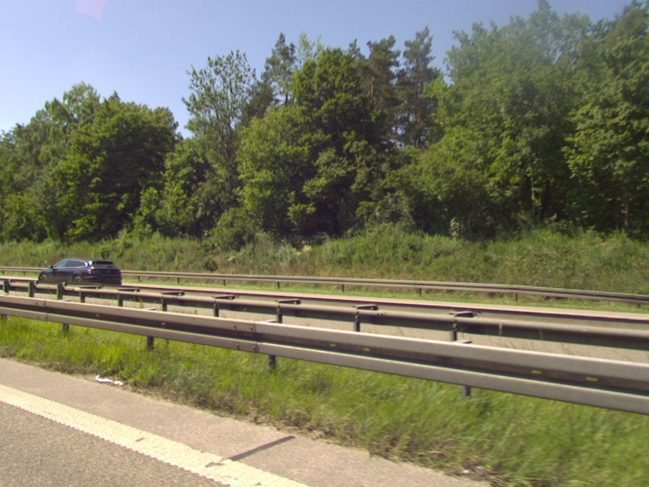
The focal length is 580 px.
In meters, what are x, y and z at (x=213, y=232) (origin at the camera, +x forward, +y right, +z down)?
(44.01, -8.50, -0.85)

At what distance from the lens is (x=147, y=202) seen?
156 feet

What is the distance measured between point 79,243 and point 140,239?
9845mm

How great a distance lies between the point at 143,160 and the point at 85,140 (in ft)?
18.1

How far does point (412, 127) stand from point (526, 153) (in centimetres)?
1992

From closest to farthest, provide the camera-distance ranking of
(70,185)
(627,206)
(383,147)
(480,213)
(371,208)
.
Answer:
(627,206)
(480,213)
(371,208)
(383,147)
(70,185)

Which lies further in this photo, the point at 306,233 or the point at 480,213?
the point at 306,233

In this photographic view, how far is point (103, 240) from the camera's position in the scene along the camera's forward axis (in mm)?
50171

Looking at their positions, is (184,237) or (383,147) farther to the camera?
(184,237)

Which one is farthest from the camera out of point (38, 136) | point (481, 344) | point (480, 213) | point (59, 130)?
point (38, 136)

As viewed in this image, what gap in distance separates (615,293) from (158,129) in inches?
1559

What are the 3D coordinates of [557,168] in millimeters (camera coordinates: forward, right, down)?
(29773, 11122, -3534)

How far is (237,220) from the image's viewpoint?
40094 mm

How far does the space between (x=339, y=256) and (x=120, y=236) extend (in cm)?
2388

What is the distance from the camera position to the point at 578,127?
28489 millimetres

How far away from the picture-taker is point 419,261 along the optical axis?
30998mm

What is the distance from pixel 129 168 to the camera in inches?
2024

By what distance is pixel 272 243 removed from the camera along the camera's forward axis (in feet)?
134

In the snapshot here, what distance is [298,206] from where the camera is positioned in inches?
1448

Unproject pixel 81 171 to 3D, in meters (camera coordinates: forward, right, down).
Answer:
(50.70, -22.04, -6.36)

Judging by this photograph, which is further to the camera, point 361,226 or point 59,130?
point 59,130

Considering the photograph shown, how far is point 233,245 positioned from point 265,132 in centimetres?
772

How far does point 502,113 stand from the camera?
30.3 meters
